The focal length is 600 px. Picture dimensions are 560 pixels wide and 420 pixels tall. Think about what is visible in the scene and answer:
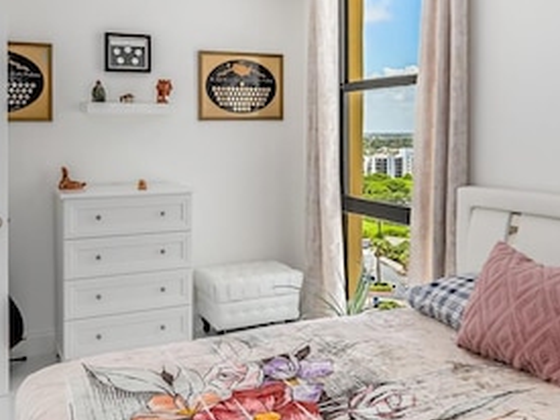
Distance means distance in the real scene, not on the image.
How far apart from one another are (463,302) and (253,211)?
217 centimetres

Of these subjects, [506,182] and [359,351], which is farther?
[506,182]

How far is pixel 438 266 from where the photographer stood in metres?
3.06

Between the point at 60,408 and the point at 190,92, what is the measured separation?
2.70 meters

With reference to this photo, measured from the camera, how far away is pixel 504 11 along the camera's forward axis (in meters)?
2.79

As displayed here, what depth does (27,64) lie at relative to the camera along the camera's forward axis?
11.4 ft

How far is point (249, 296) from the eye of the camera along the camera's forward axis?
12.8 ft

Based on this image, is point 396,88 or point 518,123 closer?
point 518,123

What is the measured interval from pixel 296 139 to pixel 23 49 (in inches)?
78.5

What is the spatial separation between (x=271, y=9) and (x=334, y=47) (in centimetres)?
63

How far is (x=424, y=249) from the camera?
124 inches

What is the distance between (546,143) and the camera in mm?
2659

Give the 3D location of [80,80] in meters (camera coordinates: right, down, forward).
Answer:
(-1.26, -0.82, 3.65)

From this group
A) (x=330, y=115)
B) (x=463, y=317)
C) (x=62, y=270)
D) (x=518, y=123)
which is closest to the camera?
(x=463, y=317)

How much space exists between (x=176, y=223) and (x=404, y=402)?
6.97ft

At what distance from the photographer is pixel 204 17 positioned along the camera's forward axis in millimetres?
3979

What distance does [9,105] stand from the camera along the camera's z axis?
3443mm

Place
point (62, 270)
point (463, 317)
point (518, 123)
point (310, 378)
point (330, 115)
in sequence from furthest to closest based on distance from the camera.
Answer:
point (330, 115)
point (62, 270)
point (518, 123)
point (463, 317)
point (310, 378)

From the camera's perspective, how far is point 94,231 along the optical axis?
3.39m

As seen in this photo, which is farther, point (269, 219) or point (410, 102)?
point (269, 219)

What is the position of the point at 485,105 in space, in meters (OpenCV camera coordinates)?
(0.98, -0.51, 2.92)

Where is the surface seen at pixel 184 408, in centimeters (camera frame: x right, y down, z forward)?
(-26, 53, 168)

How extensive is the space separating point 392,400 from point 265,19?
3109mm
